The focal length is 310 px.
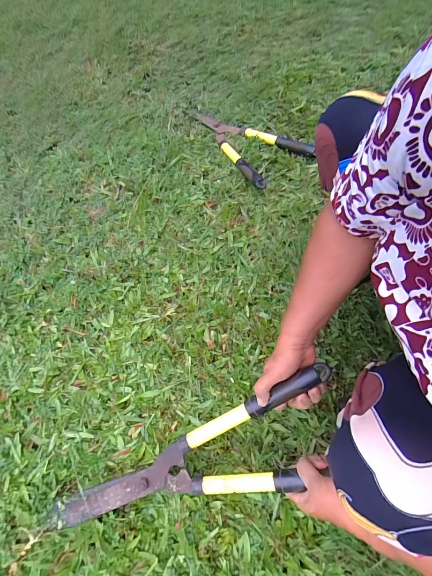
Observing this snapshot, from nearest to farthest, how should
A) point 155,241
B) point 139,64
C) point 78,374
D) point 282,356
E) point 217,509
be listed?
point 282,356 → point 217,509 → point 78,374 → point 155,241 → point 139,64

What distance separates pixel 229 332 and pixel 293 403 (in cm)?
21.3

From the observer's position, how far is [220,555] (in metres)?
0.475

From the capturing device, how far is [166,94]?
1069 millimetres

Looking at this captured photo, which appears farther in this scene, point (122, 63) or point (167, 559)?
point (122, 63)

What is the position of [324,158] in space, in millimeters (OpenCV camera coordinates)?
(165, -197, 469)

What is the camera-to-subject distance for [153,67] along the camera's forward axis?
1.133 metres

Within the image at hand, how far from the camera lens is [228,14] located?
1.215 metres

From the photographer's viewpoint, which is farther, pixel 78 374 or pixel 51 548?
pixel 78 374

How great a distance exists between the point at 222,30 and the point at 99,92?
539 millimetres

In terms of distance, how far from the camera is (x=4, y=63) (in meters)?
1.187

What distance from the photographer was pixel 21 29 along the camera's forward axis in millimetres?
1329

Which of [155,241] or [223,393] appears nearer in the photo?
[223,393]

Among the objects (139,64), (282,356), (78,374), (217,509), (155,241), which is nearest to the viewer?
(282,356)

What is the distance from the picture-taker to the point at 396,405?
0.260m

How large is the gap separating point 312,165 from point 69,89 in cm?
92.4

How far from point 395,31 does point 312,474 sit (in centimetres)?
141.3

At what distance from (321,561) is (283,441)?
16.5 cm

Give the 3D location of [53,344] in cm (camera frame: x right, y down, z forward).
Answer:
(-34.1, 11.8, 64.6)

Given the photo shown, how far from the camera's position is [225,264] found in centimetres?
71.5

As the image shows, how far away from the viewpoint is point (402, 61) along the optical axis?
1015 millimetres

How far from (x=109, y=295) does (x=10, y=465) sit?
35.4 cm

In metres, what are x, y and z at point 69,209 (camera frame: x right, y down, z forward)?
(-0.401, -0.215, 0.843)
